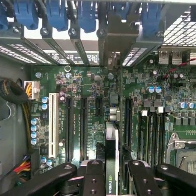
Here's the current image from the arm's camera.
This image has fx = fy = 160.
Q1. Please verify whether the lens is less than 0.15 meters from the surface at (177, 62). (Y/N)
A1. N.

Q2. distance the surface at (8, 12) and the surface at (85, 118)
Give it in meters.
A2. Roughly 0.15 meters.

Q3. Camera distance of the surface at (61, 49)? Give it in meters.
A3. Roughly 0.15 meters.

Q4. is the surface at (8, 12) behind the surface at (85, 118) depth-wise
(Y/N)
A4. N.

